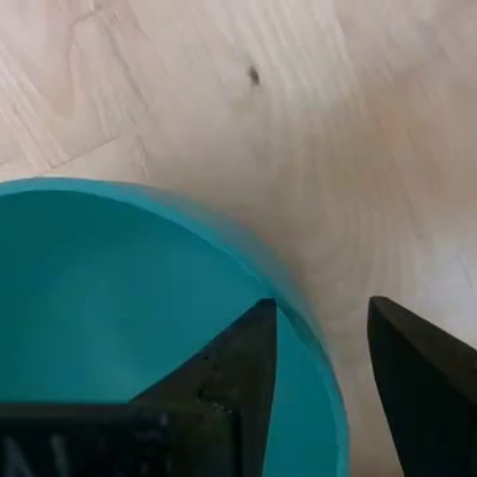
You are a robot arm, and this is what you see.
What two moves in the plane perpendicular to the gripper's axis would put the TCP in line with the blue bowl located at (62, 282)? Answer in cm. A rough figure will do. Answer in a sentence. The alignment correction needed for the blue bowl located at (62, 282) in the end effector's frame is 11cm to the left and 3cm down.
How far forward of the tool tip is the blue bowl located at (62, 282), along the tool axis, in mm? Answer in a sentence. For the fingertips to be even with the blue bowl located at (62, 282), the arm must advance 73mm.
